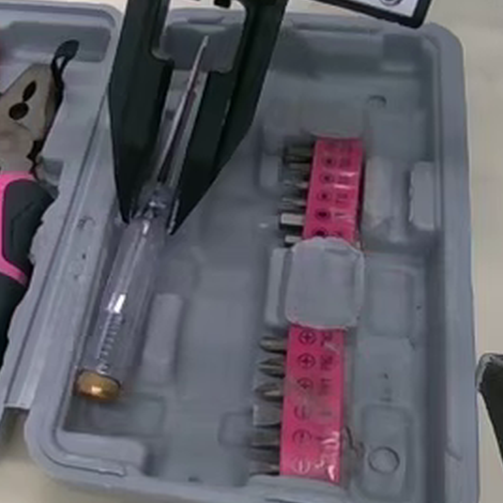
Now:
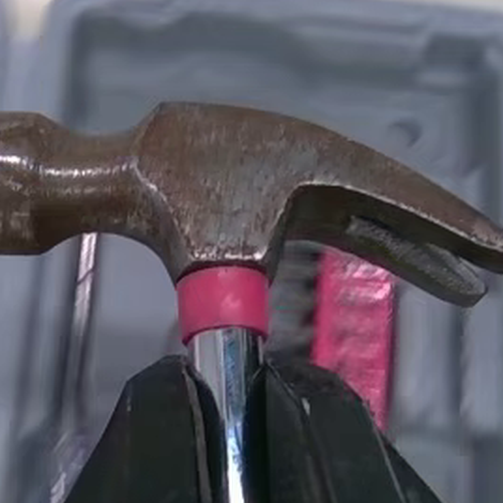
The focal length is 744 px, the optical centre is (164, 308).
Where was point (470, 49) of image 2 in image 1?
[412, 43]
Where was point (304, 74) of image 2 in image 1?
[305, 59]
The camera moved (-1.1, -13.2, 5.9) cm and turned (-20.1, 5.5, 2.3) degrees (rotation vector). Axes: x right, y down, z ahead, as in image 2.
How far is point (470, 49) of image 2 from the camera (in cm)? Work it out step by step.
Match in image 1: (412, 43)
Lens distortion: small
Without the rotation = (412, 43) rotated by (20.1, -5.5, -2.3) degrees = (361, -306)
Shift in y = -306 - 49 = -355 px
Pixels from centre = -306 - 308 = -614 px
Depth = (focal length * move down - pixels from centre * move ahead) / shift = (744 * (-13.2) - (-614) * 5.9) / (-355) = (-9820.8 - (-3622.6)) / (-355) = -6198.2 / (-355) = 17.5 cm
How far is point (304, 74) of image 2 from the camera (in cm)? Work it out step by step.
Match in image 1: (305, 59)
Lens distortion: small
Without the rotation = (305, 59) rotated by (20.1, -5.5, -2.3) degrees = (235, -285)
Shift in y = -285 - 74 = -359 px
Pixels from centre = -285 - 308 = -593 px
Depth = (focal length * move down - pixels from centre * move ahead) / shift = (744 * (-13.2) - (-593) * 5.9) / (-359) = (-9820.8 - (-3498.7)) / (-359) = -6322.1 / (-359) = 17.6 cm
